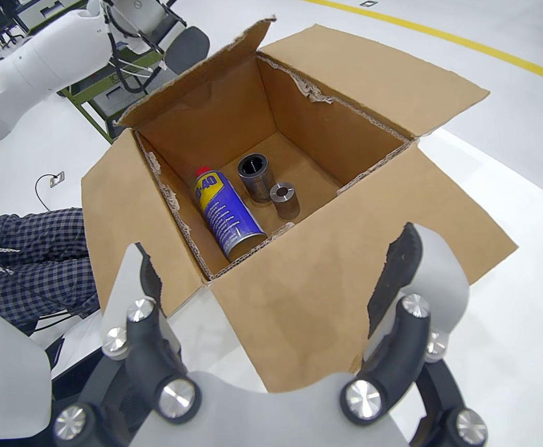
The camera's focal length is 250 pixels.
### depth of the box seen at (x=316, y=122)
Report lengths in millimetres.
Maybe 357 millimetres.

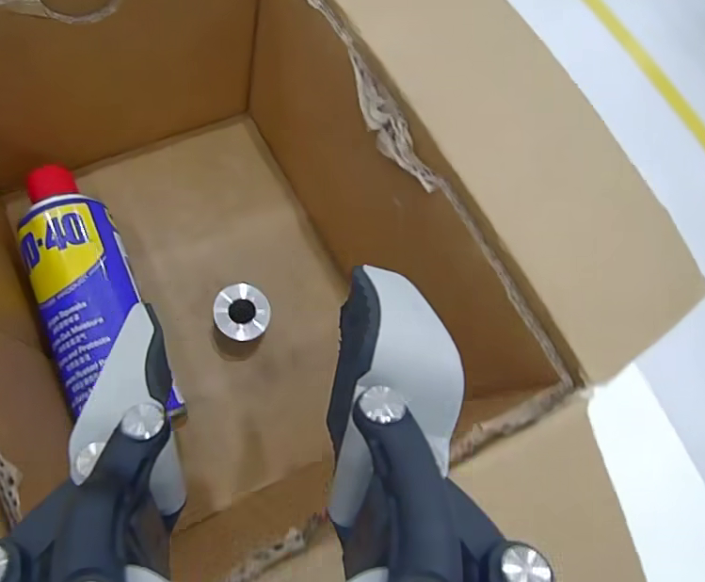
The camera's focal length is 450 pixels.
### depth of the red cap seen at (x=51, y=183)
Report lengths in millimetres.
Maybe 274 millimetres.

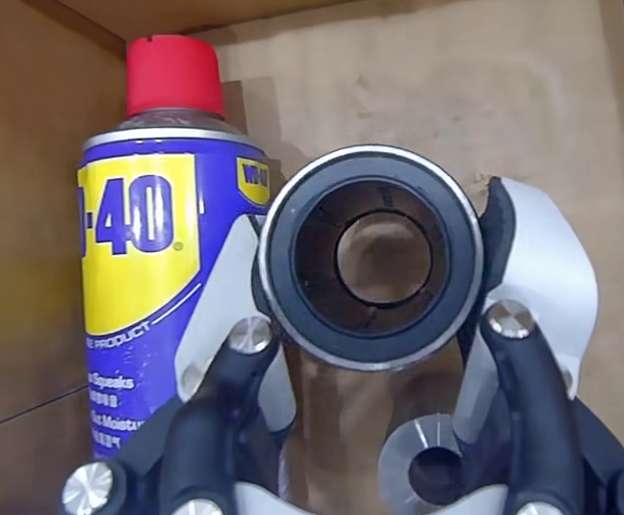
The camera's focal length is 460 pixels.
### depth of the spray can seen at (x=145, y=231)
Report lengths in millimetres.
Maybe 146 millimetres.

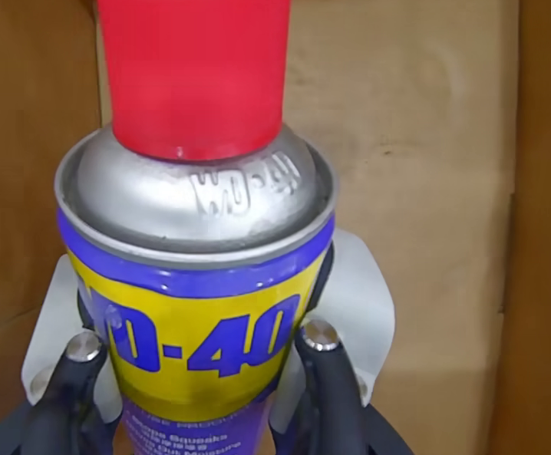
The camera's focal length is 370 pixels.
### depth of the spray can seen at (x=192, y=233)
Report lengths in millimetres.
Maybe 65 millimetres.

